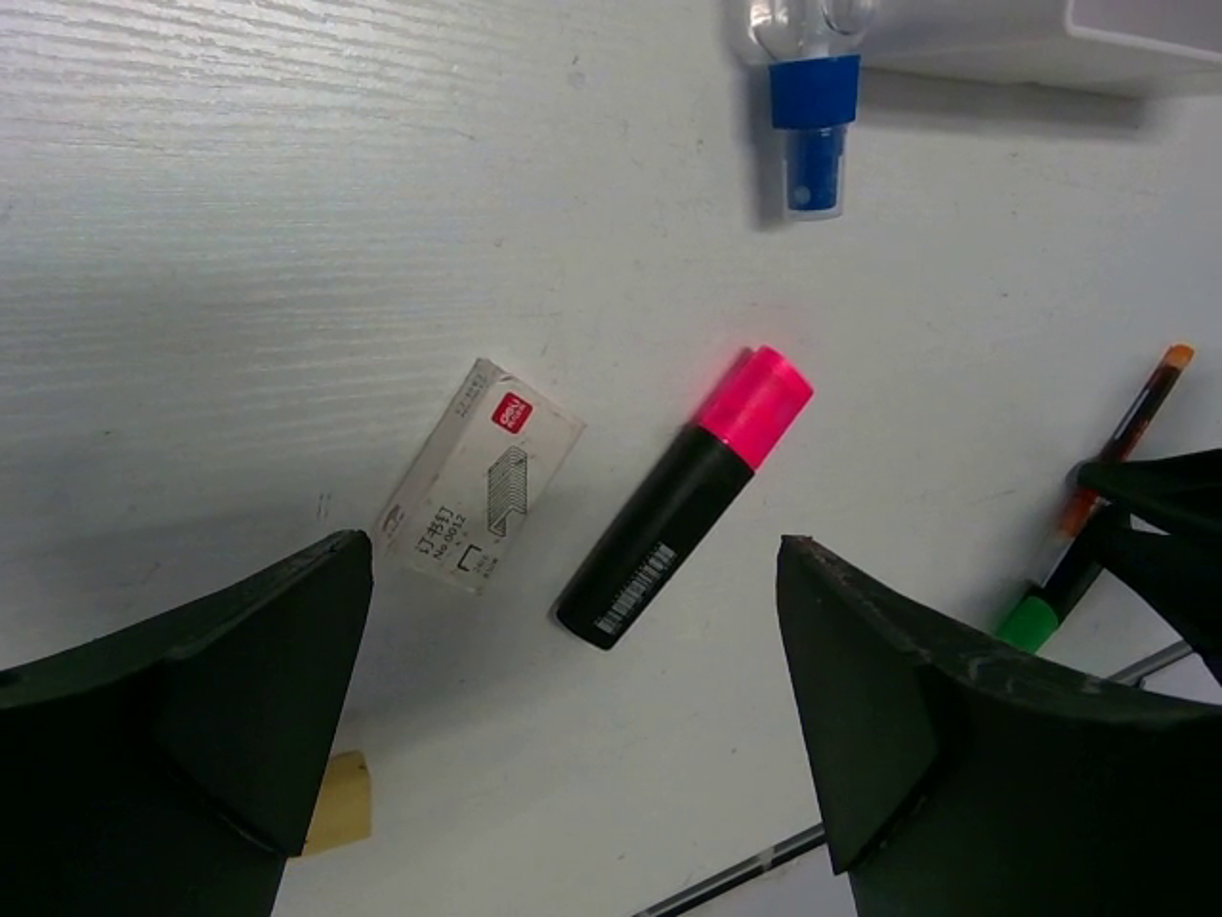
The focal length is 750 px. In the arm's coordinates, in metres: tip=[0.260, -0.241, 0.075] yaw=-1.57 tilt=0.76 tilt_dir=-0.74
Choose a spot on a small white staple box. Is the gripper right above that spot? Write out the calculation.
Small white staple box: pixel (485, 467)
Spot straight below the gripper: (475, 478)
Offset right in the picture ≈ 0.003 m
Offset up in the picture ≈ 0.003 m
Picture right, in the arm's axes = (cos(yaw), sin(yaw)) = (cos(-1.57), sin(-1.57)) = (0.001, -1.000)
Picture up, in the arm's axes = (-sin(yaw), cos(yaw)) = (1.000, 0.001)
Move = offset right × picture right + offset up × picture up = 0.003 × (0.001, -1.000) + 0.003 × (1.000, 0.001) = (0.003, -0.003) m
New position = tip + move = (0.260, -0.241) + (0.003, -0.003) = (0.263, -0.244) m
Length of the move = √(0.003² + (-0.003)²) = 0.004 m
Lined up (within 0.02 m)? 0.004 < 0.02, so yes
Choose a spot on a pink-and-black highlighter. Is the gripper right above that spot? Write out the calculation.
Pink-and-black highlighter: pixel (722, 447)
Spot straight below the gripper: (475, 478)
Offset right in the picture ≈ 0.078 m
Offset up in the picture ≈ -0.005 m (measured parallel to the ground, though from here the point appears above the landing spot)
Picture right, in the arm's axes = (cos(yaw), sin(yaw)) = (cos(-1.57), sin(-1.57)) = (0.001, -1.000)
Picture up, in the arm's axes = (-sin(yaw), cos(yaw)) = (1.000, 0.001)
Move = offset right × picture right + offset up × picture up = 0.078 × (0.001, -1.000) + (-0.005) × (1.000, 0.001) = (-0.005, -0.078) m
New position = tip + move = (0.260, -0.241) + (-0.005, -0.078) = (0.255, -0.319) m
Length of the move = √((-0.005)² + (-0.078)²) = 0.078 m
Lined up (within 0.02 m)? 0.078 ≥ 0.02, so no
